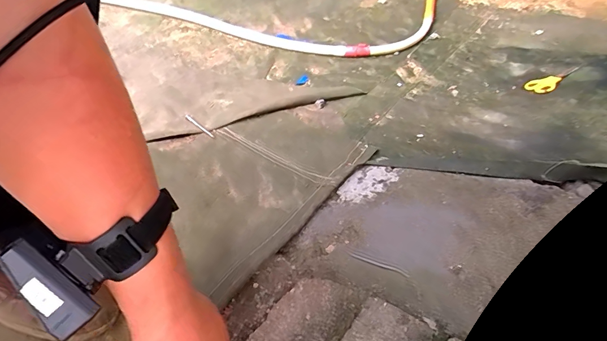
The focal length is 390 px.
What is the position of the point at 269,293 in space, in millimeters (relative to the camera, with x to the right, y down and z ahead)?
(-42, 152, 479)

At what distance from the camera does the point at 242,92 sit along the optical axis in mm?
802

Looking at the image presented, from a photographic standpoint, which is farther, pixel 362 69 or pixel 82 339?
pixel 362 69

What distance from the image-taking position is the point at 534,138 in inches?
24.30

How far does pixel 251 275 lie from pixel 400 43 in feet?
2.099

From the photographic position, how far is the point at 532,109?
67.9 centimetres

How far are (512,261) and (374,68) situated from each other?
21.07 inches

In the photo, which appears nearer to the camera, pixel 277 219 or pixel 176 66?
pixel 277 219

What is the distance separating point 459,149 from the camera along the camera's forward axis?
2.072 ft

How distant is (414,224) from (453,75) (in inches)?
16.98

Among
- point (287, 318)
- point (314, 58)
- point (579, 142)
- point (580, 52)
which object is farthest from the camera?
point (314, 58)

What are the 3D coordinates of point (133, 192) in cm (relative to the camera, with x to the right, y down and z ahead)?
(-11.3, 1.4, 25.8)

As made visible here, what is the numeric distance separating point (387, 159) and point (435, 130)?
0.380 ft

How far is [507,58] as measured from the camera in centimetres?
80.4

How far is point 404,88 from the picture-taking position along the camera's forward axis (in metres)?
0.788

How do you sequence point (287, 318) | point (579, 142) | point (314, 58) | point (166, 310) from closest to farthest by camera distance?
point (166, 310), point (287, 318), point (579, 142), point (314, 58)

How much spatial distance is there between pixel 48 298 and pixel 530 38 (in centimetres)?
94.1

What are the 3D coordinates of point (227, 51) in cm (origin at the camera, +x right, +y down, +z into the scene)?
(-17.6, -27.6, 90.1)

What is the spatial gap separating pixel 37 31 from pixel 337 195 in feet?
1.461

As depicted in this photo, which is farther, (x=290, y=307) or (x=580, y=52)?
(x=580, y=52)

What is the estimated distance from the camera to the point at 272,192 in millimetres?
612

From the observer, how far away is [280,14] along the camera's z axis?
41.20 inches

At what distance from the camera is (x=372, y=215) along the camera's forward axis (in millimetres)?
538
